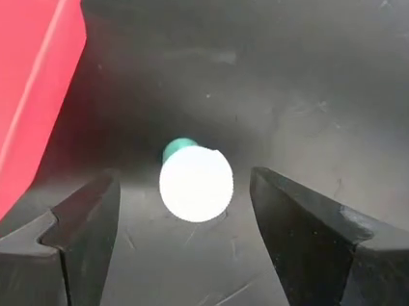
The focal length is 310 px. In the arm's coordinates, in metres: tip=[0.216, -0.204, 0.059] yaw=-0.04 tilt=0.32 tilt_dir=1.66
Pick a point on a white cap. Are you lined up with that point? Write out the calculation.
White cap: at (195, 183)
Spot straight below the gripper: (192, 180)
Gap right in the picture ≈ 0.001 m
Gap up in the picture ≈ -0.001 m
Picture right, in the arm's axes = (cos(yaw), sin(yaw)) = (cos(-0.04), sin(-0.04)) = (0.999, -0.040)
Picture up, in the arm's axes = (-sin(yaw), cos(yaw)) = (0.040, 0.999)
Move = gap right * picture right + gap up * picture up = 0.001 * (0.999, -0.040) + (-0.001) * (0.040, 0.999) = (0.001, -0.001) m
New position = tip + move = (0.216, -0.204) + (0.001, -0.001) = (0.217, -0.205) m
Distance to move = sqrt(0.001^2 + (-0.001)^2) = 0.001 m
Lined up (within 0.02 m)? 0.001 < 0.02, so yes
